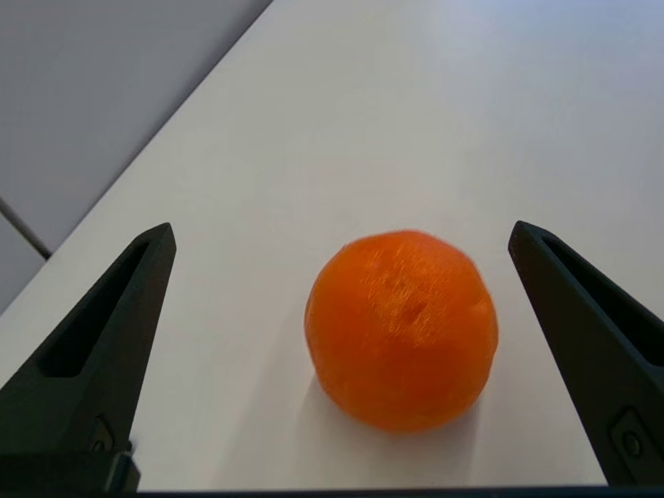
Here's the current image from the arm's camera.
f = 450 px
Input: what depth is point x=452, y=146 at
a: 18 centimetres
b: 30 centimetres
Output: b
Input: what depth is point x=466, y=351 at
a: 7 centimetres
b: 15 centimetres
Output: b
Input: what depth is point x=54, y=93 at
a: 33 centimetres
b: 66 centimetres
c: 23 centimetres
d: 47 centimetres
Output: c
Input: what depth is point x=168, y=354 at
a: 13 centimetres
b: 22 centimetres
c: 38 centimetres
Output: b
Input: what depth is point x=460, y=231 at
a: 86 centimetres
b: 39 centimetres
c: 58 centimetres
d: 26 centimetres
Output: d
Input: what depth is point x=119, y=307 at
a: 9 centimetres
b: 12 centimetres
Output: a
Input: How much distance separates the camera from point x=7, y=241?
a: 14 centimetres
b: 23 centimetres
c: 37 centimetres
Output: b
